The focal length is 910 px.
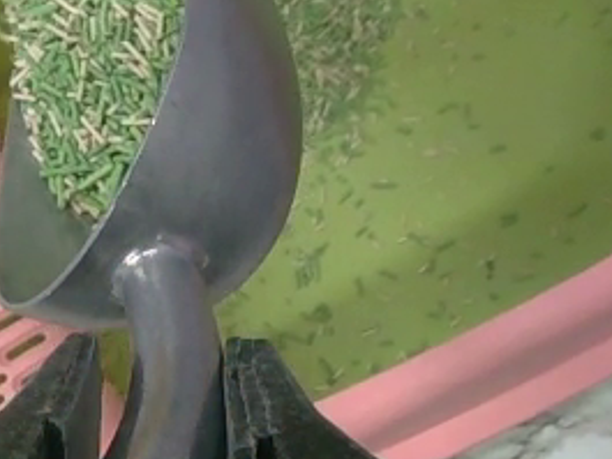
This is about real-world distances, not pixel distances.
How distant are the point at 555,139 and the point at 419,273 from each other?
0.273 ft

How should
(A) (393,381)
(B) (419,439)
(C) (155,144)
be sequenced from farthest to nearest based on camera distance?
1. (B) (419,439)
2. (A) (393,381)
3. (C) (155,144)

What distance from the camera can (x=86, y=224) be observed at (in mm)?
191

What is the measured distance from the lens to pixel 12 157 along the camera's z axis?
8.37 inches

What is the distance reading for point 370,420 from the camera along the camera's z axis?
0.276 m

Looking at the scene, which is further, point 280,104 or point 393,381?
point 393,381

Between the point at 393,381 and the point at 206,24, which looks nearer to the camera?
the point at 206,24

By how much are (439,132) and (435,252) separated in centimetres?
5.4

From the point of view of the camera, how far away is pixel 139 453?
114mm

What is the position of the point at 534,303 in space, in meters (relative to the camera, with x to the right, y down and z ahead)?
(0.063, 0.021, 0.263)

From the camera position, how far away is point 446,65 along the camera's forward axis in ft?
1.376

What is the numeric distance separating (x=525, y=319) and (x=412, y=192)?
0.157m

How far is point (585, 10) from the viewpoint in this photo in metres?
0.416

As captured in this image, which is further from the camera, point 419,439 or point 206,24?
point 419,439

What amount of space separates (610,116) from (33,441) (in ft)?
1.185

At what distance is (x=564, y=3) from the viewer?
1.371 feet

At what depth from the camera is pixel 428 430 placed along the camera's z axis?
31.8 cm

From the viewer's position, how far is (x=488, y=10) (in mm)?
421

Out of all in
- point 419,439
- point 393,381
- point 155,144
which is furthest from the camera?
point 419,439

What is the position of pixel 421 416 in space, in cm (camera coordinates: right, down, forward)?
(3.5, 5.8, 28.6)

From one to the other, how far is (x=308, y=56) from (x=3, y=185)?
239mm

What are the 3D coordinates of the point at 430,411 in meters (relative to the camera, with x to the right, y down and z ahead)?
(0.038, 0.057, 0.289)

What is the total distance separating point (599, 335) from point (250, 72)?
0.184 meters
